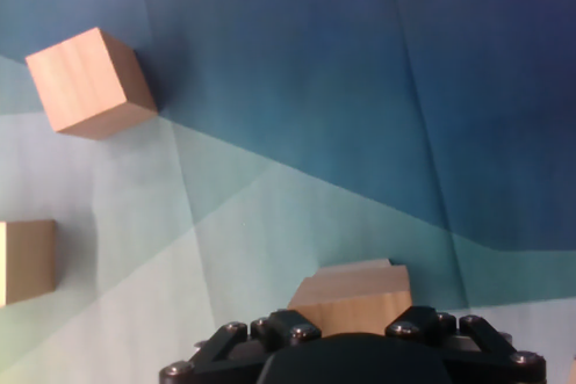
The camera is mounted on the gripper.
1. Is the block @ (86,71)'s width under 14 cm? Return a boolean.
true
